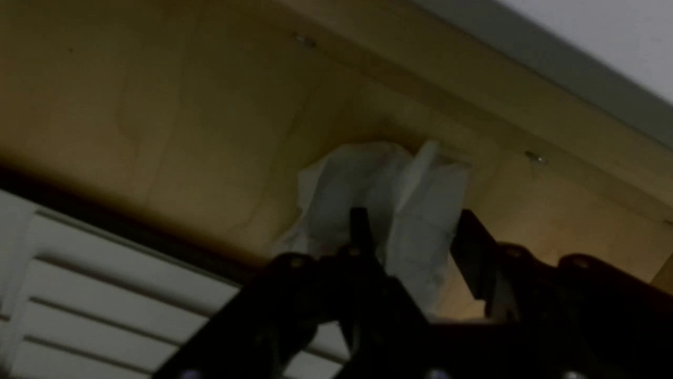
<question>Which is the closer of the two, the crumpled white paper at (363, 176) or pixel (472, 100)?</question>
<answer>Pixel (472, 100).</answer>
<question>I'm wondering how far pixel (178, 335) is from the crumpled white paper at (363, 176).</question>
<answer>10.9 cm.</answer>
<question>Can you measure pixel (472, 100) to pixel (434, 205)?</question>
<answer>7.9 cm.</answer>
